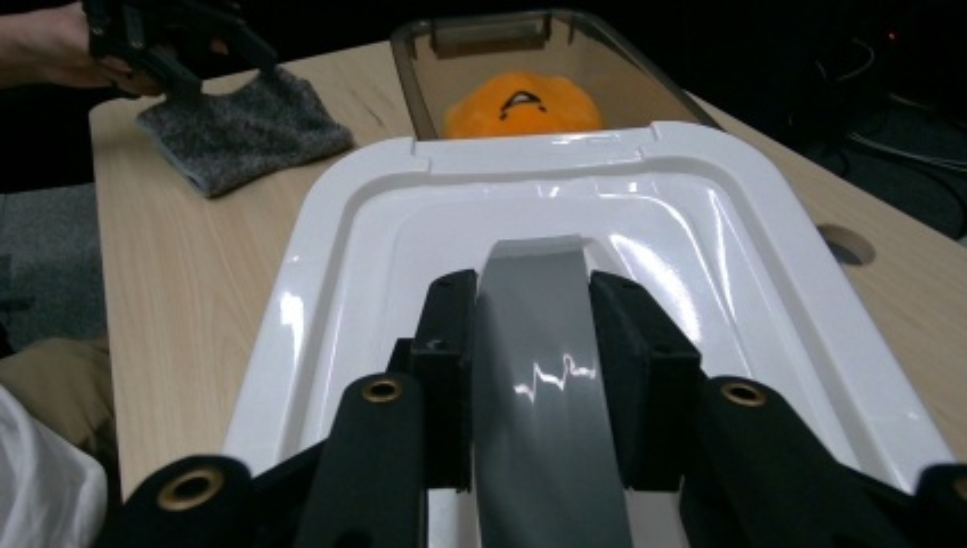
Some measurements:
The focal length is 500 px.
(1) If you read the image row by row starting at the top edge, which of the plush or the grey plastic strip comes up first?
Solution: the plush
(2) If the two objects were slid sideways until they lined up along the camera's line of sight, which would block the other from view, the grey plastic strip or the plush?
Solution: the grey plastic strip
